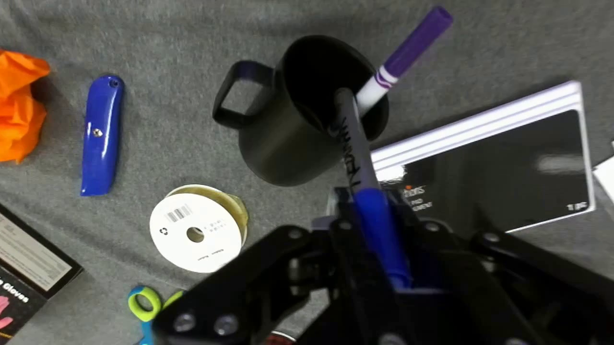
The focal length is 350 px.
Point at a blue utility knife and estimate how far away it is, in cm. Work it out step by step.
Position in the image: (100, 137)
Edge pixels: (84, 134), (119, 137)
Apparent size = √((119 - 84)² + (137 - 134)²) = 35 px
Physical size ≈ 3.3 cm
Distance from the camera = focal length · physical size / apparent size = 350 · 3.3 / 35 = 33.0 cm
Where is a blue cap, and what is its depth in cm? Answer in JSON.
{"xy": [376, 220], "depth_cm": 14.3}
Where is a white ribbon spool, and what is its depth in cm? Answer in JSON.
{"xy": [197, 232], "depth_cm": 39.2}
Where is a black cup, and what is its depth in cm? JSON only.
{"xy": [292, 143], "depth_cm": 21.6}
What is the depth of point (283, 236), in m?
0.12
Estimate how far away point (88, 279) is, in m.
0.45
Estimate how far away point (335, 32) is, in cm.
28.9
